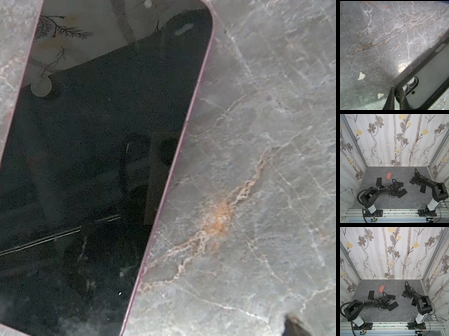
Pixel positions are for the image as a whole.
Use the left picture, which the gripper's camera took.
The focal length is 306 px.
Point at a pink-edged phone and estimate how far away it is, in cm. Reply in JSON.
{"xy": [94, 162], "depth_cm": 12.7}
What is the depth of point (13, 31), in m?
0.137
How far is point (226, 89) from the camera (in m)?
0.130
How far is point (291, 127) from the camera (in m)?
0.128
